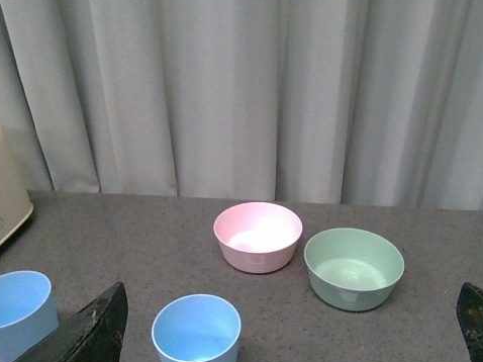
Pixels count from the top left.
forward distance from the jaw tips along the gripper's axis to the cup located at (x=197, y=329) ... 21 cm
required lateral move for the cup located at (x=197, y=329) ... left
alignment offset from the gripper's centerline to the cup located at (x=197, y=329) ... 6 cm left, then 24 cm down
